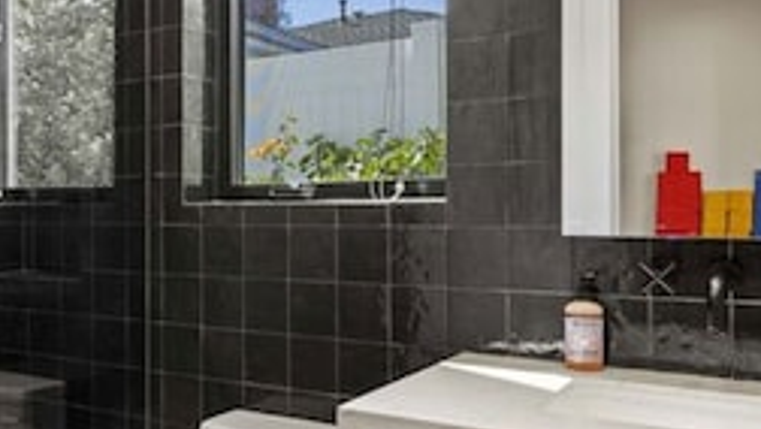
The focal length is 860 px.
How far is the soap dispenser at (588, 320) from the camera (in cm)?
162.8
